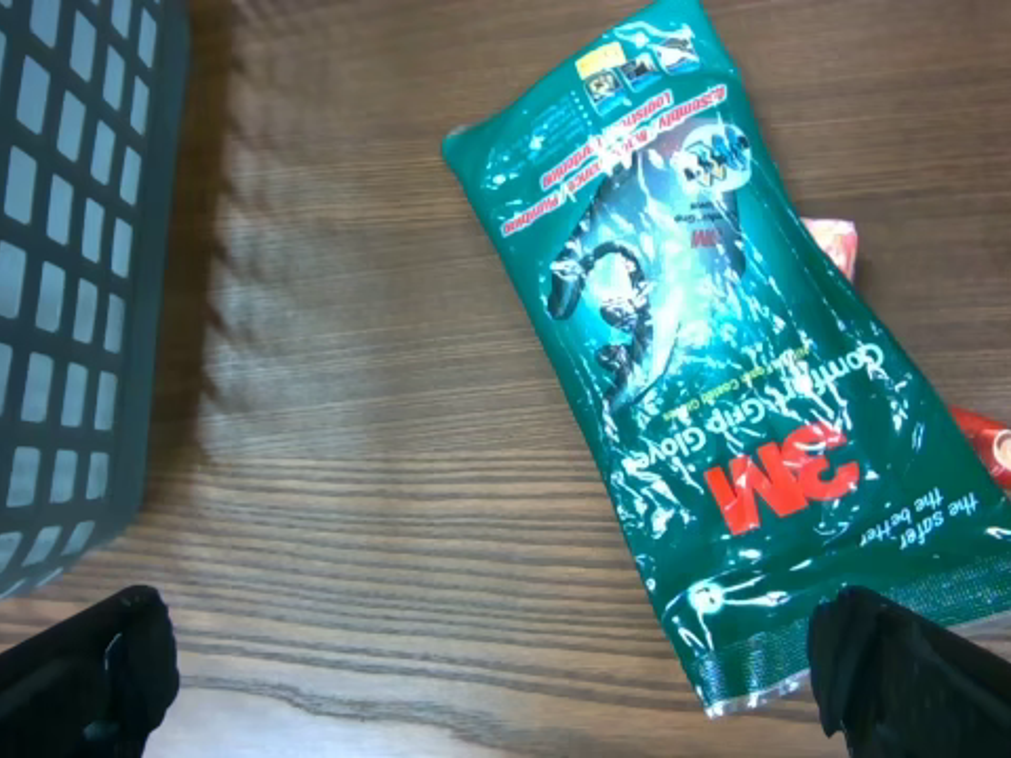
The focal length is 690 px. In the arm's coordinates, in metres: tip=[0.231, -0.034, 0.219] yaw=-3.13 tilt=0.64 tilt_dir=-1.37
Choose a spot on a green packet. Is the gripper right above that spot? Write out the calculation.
Green packet: pixel (799, 483)
Where the gripper would land: (569, 537)
Gap right in the picture: about 0.093 m
Gap up in the picture: about 0.025 m
Picture right, in the arm's axes = (cos(yaw), sin(yaw)) = (cos(-3.13), sin(-3.13)) = (-1.000, -0.012)
Picture up, in the arm's axes = (-sin(yaw), cos(yaw)) = (0.012, -1.000)
Move = gap right * picture right + gap up * picture up = 0.093 * (-1.000, -0.012) + 0.025 * (0.012, -1.000) = (-0.093, -0.026) m
New position = tip + move = (0.231, -0.034) + (-0.093, -0.026) = (0.138, -0.060) m
Distance to move = sqrt((-0.093)^2 + (-0.026)^2) = 0.097 m
Lined up (within 0.02 m)? 0.097 >= 0.02, so no
